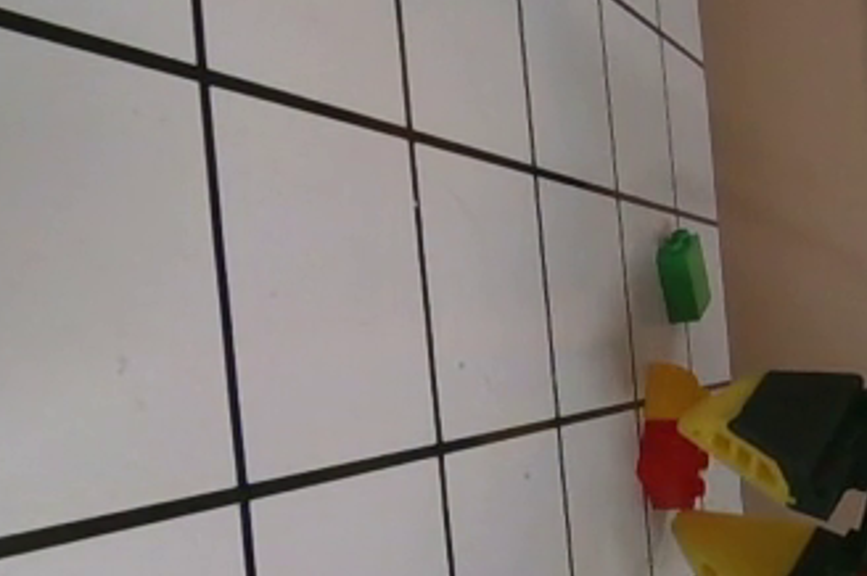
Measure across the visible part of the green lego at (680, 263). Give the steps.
Real span ≈ 4.9 cm
Edge pixels: (673, 232), (694, 322)
Span in pixels = √((694 - 673)² + (322 - 232)²) = 92 px
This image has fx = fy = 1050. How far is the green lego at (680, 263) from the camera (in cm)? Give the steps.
Distance from the camera = focal length · real span / span in pixels = 1050 · 4.9 / 92 = 55.9 cm
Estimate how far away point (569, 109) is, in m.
0.452
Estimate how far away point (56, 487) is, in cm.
20.3
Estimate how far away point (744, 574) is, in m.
0.463
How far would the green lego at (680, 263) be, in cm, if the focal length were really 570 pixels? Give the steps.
Distance from the camera = focal length · real span / span in pixels = 570 · 4.9 / 92 = 30.4 cm
